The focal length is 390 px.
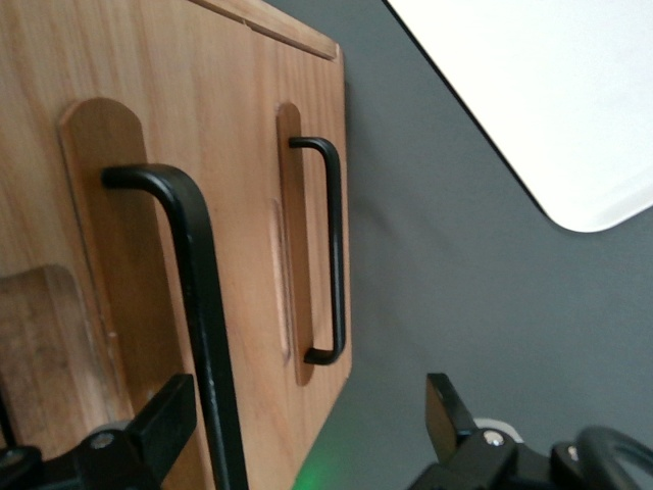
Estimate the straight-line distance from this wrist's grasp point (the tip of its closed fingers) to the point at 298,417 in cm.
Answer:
17.2

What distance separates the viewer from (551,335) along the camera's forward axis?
0.364m

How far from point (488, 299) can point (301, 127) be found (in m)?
0.239

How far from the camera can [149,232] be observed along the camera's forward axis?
0.485 feet

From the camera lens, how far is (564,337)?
0.360 m

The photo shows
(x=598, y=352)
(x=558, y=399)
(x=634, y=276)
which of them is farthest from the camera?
(x=558, y=399)

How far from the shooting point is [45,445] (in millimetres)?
119

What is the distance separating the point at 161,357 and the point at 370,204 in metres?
0.274

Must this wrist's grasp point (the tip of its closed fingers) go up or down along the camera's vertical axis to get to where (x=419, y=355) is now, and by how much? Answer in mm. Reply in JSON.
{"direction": "down", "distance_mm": 65}

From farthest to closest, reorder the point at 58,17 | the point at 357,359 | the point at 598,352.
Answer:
the point at 357,359, the point at 598,352, the point at 58,17

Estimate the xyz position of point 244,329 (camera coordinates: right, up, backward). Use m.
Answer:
(-0.049, -0.048, -0.223)

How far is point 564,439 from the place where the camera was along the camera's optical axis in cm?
38.9

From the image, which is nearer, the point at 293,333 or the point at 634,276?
the point at 293,333

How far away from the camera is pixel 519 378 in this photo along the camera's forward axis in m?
0.387

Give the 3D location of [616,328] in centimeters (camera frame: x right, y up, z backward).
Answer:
(25.1, -7.3, -34.2)

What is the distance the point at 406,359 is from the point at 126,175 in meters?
0.368

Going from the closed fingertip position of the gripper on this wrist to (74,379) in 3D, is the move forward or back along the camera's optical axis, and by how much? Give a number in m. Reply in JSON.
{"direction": "back", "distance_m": 0.030}

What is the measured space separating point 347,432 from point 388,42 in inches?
17.24

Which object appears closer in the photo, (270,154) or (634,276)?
(270,154)

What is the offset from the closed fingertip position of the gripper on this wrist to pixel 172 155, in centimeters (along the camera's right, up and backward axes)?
(-5.6, 9.1, -0.8)

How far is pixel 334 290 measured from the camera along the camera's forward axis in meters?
0.285

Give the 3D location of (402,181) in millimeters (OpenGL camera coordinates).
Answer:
(68, 61, -375)

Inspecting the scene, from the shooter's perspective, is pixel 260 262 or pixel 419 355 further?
pixel 419 355

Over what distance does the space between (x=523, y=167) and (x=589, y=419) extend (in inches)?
9.88

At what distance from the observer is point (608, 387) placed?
14.13 inches

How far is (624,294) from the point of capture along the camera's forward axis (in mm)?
332

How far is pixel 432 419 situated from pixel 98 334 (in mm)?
114
